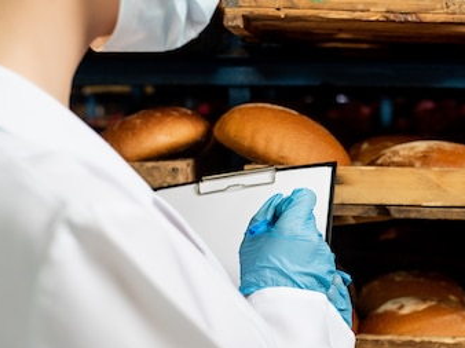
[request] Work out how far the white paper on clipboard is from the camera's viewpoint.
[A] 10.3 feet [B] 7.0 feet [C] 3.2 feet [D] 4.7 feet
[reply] [D]
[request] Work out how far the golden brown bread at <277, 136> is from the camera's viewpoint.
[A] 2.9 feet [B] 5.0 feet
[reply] [B]
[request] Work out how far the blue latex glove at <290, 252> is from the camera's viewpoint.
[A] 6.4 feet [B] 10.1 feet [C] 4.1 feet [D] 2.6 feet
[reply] [C]
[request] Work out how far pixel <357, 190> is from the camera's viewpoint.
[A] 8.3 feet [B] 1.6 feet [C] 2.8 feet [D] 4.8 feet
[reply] [D]
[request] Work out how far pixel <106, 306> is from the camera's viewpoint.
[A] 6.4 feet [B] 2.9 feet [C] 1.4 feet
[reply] [B]
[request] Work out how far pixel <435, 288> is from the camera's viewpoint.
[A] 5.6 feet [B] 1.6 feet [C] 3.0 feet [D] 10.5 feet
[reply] [A]
